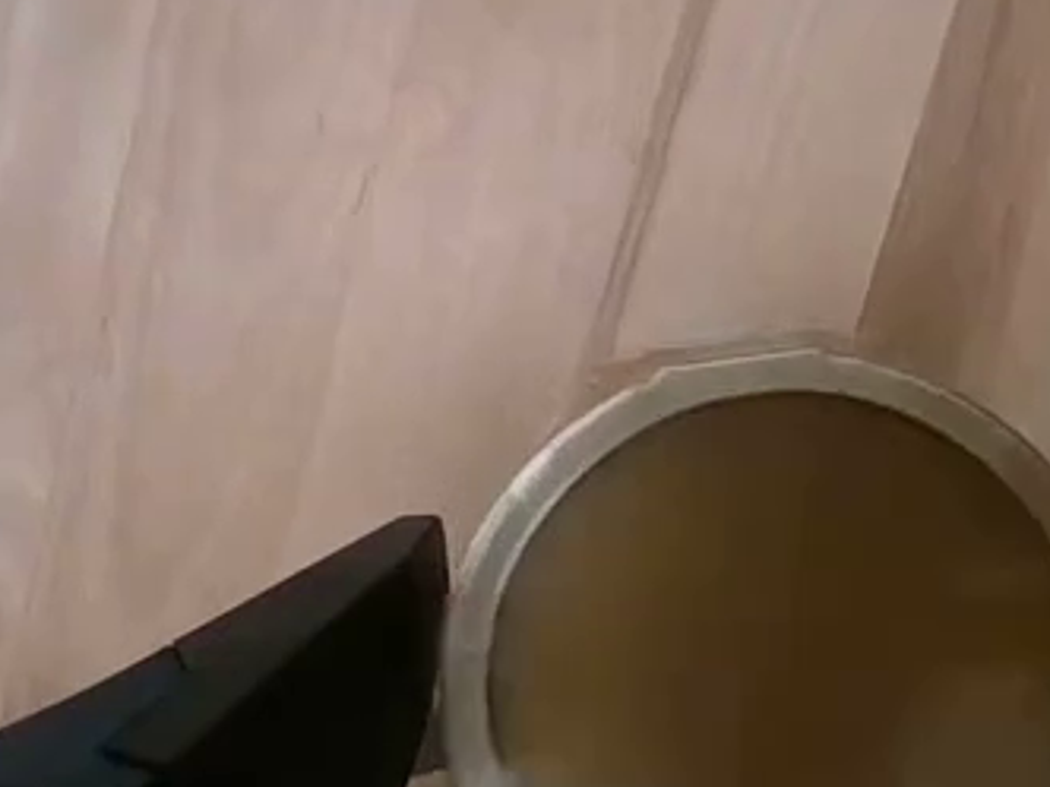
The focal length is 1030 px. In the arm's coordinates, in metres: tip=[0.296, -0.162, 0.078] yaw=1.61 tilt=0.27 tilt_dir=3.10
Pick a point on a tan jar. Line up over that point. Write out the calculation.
Tan jar: pixel (779, 728)
Where the gripper would land: (738, 567)
Offset right in the image ≈ 0.003 m
Offset up in the image ≈ -0.011 m
Image right, in the arm's axes = (cos(yaw), sin(yaw)) = (cos(1.61), sin(1.61)) = (-0.039, 0.999)
Image up, in the arm's axes = (-sin(yaw), cos(yaw)) = (-0.999, -0.039)
Move = offset right × image right + offset up × image up = 0.003 × (-0.039, 0.999) + (-0.011) × (-0.999, -0.039) = (0.011, 0.003) m
New position = tip + move = (0.296, -0.162) + (0.011, 0.003) = (0.307, -0.159) m
Length of the move = √(0.011² + 0.003²) = 0.011 m
Lined up before the move (within 0.02 m)? 0.011 < 0.02, so yes
